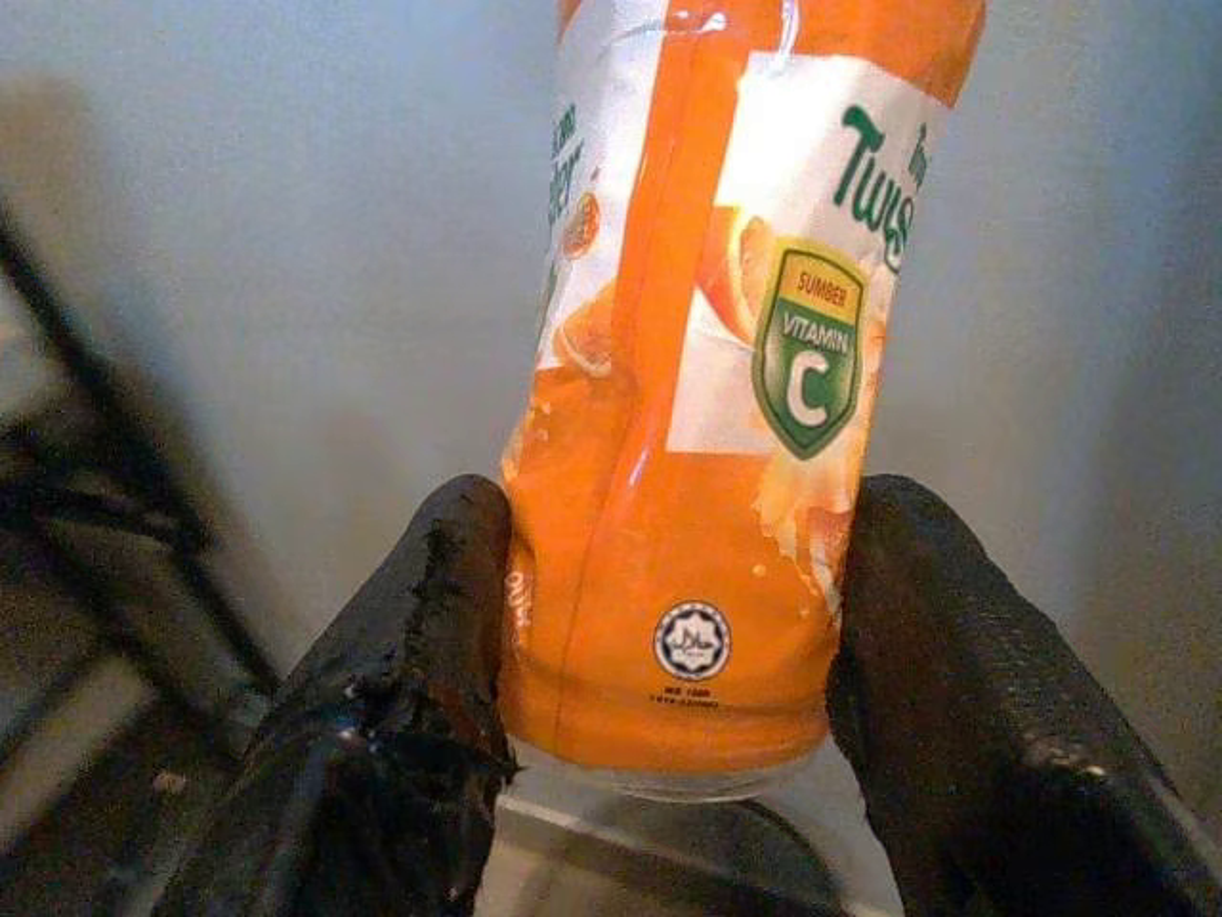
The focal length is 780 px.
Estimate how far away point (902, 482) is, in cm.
8.9
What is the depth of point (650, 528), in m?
0.080
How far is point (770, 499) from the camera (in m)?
0.081
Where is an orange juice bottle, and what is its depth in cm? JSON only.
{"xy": [745, 142], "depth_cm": 7.7}
